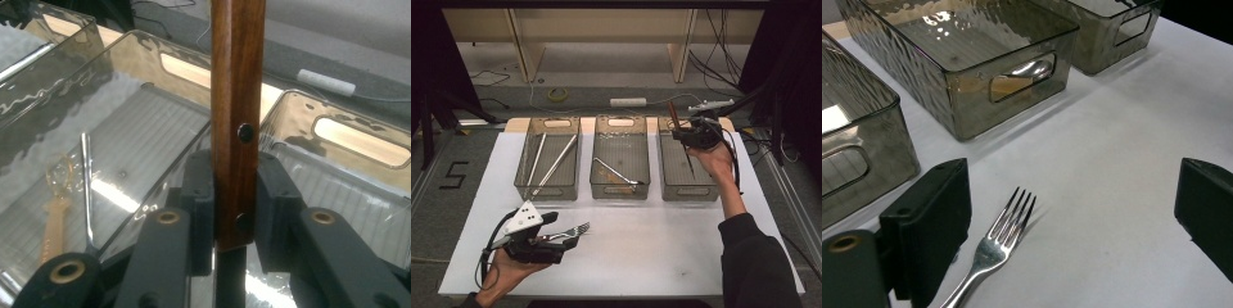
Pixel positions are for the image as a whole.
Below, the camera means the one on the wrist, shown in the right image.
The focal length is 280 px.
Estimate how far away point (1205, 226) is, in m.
0.084
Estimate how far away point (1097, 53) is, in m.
0.341
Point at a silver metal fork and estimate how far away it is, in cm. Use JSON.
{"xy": [1000, 239], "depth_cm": 20.4}
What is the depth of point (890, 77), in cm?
31.6
